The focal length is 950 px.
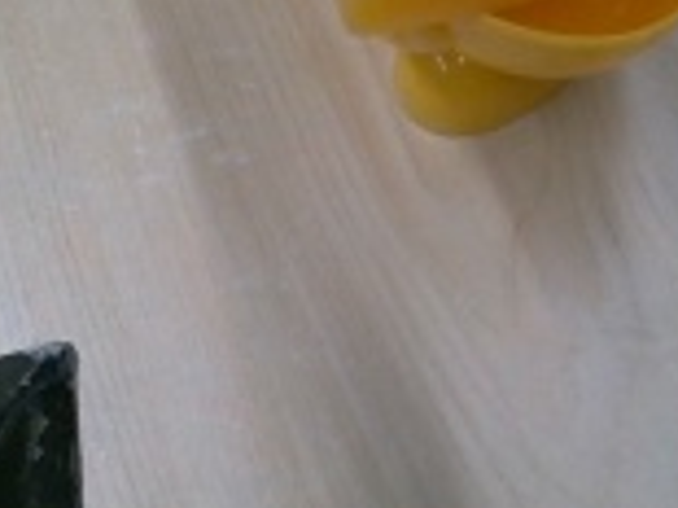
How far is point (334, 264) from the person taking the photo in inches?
7.48

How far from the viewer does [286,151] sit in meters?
0.20

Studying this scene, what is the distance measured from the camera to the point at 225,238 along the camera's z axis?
193 mm

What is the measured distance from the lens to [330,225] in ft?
0.63

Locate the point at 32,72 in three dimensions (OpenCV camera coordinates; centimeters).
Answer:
(-6.7, -3.9, 21.0)

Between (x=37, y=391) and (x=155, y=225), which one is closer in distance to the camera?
(x=37, y=391)

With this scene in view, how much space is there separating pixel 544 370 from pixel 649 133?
5.5cm

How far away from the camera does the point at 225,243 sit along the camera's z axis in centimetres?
19.3

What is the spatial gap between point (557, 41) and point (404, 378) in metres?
0.07

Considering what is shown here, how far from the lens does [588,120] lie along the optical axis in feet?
0.65

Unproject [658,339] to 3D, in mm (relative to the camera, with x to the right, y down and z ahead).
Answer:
(61, 16, 181)

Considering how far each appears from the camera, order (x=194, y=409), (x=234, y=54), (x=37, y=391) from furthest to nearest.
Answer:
(x=234, y=54) > (x=194, y=409) > (x=37, y=391)

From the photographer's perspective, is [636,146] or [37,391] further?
[636,146]

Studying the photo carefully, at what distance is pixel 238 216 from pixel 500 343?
59mm

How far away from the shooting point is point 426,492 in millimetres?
173

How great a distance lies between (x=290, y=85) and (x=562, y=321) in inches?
2.97

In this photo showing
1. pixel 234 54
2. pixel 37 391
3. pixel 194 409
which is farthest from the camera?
pixel 234 54

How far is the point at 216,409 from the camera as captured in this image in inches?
7.13

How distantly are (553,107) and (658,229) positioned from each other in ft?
0.11

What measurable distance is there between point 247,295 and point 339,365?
2.3cm

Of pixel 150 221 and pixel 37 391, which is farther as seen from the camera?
pixel 150 221

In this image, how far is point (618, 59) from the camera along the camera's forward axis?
0.14 metres

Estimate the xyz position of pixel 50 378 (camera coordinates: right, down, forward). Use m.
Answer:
(-0.027, 0.012, 0.089)
